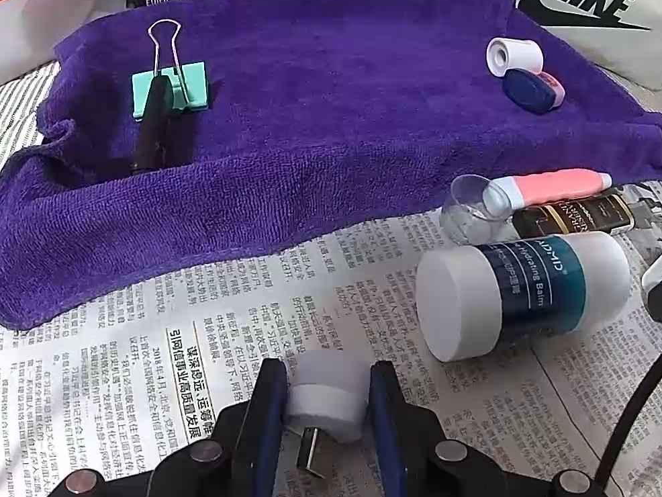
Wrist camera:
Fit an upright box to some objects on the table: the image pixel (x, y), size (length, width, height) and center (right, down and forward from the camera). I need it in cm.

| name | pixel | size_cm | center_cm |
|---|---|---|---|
| white plastic jar | [470, 300] | [7.4, 3.1, 3.5] | [6.6, 1.9, 12.7] |

